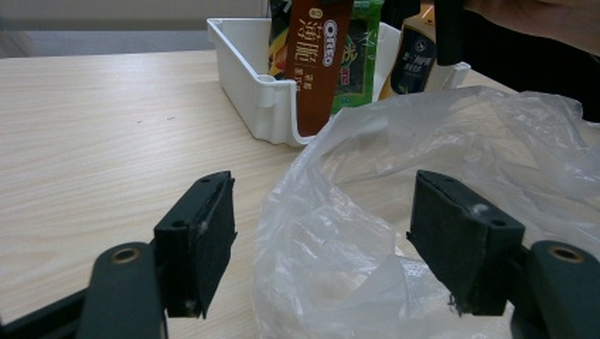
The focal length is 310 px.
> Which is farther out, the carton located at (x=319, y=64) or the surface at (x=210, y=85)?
surface at (x=210, y=85)
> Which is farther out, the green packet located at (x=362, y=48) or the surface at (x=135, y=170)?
green packet located at (x=362, y=48)
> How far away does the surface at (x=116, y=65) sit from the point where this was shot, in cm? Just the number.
43.3
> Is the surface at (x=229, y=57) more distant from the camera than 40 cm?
no
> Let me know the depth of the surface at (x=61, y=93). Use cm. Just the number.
35.8
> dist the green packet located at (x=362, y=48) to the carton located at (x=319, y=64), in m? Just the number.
0.111
